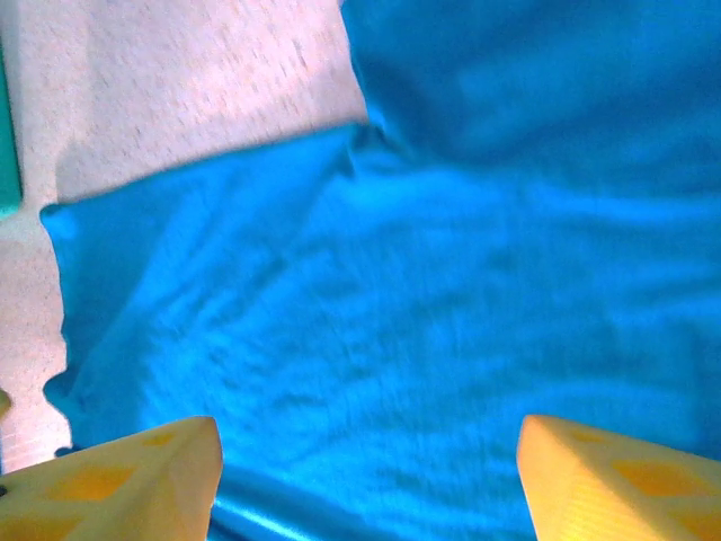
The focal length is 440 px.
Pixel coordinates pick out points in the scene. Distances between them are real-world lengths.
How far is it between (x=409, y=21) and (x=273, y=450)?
0.820 feet

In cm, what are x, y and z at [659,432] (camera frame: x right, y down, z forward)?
(10.7, 5.6, 15.7)

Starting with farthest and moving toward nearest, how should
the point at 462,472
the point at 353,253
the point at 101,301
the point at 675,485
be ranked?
1. the point at 101,301
2. the point at 353,253
3. the point at 462,472
4. the point at 675,485

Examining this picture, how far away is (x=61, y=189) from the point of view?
0.426 meters

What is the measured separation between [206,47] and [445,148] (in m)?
0.188

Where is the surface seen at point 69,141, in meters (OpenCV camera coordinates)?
(-0.273, -0.124, 0.406)

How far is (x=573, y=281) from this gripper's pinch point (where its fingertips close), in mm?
114

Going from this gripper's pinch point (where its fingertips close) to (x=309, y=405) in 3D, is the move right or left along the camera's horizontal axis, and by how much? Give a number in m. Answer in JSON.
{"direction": "left", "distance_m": 0.032}

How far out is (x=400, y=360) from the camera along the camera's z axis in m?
0.216

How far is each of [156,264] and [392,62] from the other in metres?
0.231

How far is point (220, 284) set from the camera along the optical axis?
29.1 cm

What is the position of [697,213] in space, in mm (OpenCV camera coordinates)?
(111, -20, 144)

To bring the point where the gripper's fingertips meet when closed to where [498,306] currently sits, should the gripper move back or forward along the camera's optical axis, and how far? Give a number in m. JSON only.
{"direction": "forward", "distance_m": 0.093}

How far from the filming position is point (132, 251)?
0.351 m

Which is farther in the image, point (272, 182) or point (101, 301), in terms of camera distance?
point (101, 301)

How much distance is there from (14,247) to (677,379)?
0.635 m

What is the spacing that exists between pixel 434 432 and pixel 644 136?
0.490 feet

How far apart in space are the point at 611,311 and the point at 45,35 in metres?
0.525

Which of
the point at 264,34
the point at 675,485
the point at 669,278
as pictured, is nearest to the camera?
the point at 675,485

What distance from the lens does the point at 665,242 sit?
15.0cm

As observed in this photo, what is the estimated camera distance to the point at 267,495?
28.2cm

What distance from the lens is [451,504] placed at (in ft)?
0.676

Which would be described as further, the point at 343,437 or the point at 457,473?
the point at 343,437

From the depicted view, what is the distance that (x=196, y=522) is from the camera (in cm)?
8.1

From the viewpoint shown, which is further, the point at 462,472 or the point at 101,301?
the point at 101,301

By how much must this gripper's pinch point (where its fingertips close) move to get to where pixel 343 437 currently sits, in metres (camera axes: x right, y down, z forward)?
(-0.012, 0.055, 0.149)

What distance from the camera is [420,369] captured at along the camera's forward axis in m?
0.211
